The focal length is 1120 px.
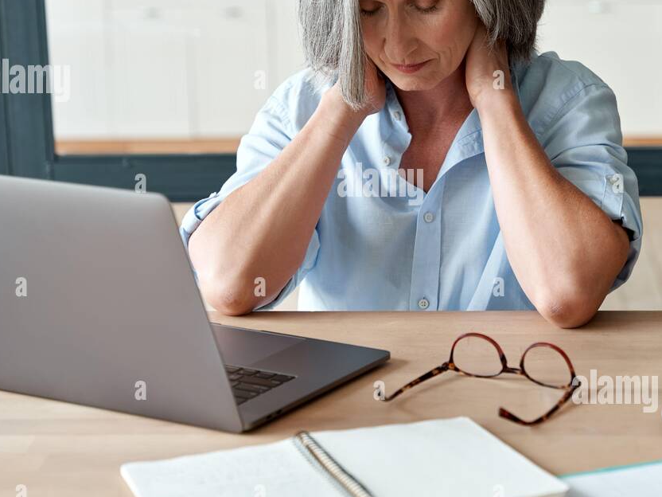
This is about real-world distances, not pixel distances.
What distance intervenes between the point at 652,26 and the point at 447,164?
1.56 m

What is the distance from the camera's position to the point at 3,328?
108 centimetres

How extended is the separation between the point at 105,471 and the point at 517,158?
0.71 m

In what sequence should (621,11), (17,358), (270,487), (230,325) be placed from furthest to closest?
1. (621,11)
2. (230,325)
3. (17,358)
4. (270,487)

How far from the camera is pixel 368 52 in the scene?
1.49m

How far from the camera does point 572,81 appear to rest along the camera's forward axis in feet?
5.14

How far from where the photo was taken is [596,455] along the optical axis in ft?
3.00

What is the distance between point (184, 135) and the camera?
327cm

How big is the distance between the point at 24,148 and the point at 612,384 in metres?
1.77

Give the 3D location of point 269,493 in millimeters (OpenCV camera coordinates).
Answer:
(-46, 184, 853)

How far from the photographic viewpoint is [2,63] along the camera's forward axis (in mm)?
2490

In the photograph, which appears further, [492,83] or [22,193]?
[492,83]

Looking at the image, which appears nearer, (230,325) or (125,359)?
(125,359)

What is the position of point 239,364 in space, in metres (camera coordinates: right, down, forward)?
(-0.09, 0.12, 1.16)

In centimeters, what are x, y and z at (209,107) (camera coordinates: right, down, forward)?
(-39, -46, 366)

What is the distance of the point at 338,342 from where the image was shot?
1.24 meters

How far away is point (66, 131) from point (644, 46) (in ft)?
4.84

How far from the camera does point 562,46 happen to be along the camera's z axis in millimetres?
2757

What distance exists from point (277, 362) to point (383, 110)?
0.56 meters

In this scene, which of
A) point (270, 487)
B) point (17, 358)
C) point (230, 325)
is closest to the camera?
point (270, 487)

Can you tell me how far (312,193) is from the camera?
147cm

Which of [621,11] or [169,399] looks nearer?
[169,399]

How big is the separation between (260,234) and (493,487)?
668mm
